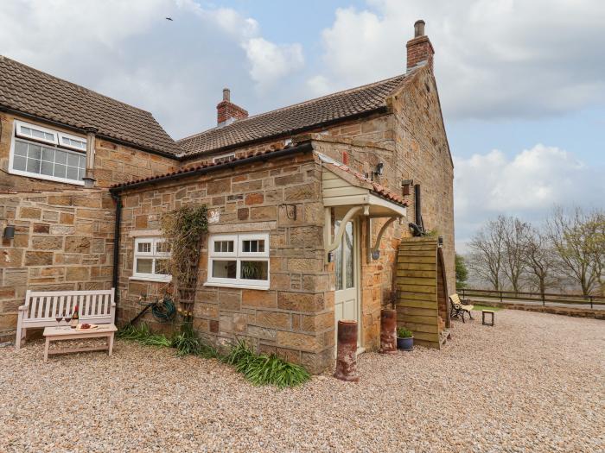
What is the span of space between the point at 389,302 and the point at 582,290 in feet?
73.6

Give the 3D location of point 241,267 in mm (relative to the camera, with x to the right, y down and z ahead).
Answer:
(-1144, 779, 5867)

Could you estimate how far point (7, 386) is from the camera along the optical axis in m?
4.50

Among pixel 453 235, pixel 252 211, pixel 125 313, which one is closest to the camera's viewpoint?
pixel 252 211

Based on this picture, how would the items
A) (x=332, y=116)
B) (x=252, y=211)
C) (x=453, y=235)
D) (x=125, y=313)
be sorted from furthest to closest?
(x=453, y=235) > (x=332, y=116) > (x=125, y=313) > (x=252, y=211)

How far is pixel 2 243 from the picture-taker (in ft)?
21.6

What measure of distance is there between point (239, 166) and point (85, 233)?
15.9ft

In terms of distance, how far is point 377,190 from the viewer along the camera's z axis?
5.24 meters

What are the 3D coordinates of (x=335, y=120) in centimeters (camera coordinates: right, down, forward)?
(98, -311, 916)

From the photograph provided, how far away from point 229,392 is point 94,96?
1203cm

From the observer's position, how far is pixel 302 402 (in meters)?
4.15

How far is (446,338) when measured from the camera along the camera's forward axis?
809 cm

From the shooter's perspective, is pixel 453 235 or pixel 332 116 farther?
pixel 453 235

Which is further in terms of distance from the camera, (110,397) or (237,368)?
(237,368)

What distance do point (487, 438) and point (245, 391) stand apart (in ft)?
10.1

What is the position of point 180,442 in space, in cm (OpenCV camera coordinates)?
(-127, 224, 324)

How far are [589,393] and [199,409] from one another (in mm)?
5904

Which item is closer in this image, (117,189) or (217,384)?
(217,384)

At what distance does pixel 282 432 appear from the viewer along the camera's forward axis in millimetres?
3465

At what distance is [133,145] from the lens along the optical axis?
33.7 ft

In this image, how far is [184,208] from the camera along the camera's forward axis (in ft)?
21.8

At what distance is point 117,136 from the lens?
9.84 meters

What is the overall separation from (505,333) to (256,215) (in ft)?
27.9
